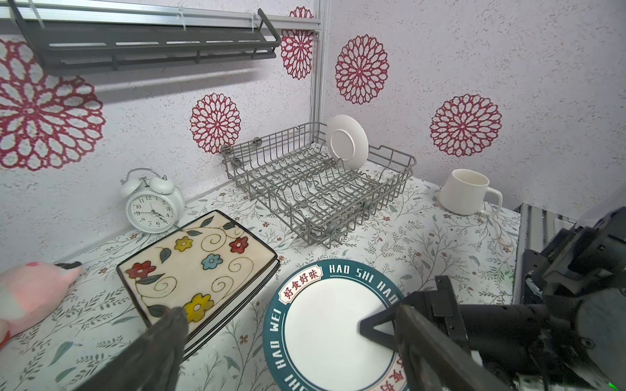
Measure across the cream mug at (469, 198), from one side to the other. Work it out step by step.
Actual size ≈ 11.0 cm
Edges: (465, 214), (478, 172)
Size in the image = sqrt((478 - 465)^2 + (214 - 172)^2) = 44 px
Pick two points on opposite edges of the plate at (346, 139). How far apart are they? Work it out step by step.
Actual size ≈ 12.8 cm
Edges: (329, 149), (365, 134)
Size in the image = sqrt((365 - 329)^2 + (149 - 134)^2) = 39 px
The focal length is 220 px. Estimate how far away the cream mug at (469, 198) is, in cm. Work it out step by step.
Depth = focal length * actual size / size in the image = 220 * 11.0 / 44 = 55.0 cm
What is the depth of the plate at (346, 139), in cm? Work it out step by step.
Depth = focal length * actual size / size in the image = 220 * 12.8 / 39 = 72.2 cm
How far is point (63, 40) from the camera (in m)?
0.36
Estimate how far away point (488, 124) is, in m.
0.61
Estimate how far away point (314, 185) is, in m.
0.70
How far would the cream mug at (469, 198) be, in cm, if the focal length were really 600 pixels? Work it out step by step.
Depth = focal length * actual size / size in the image = 600 * 11.0 / 44 = 150.0 cm
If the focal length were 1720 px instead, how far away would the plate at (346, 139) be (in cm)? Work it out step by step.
Depth = focal length * actual size / size in the image = 1720 * 12.8 / 39 = 564.5 cm
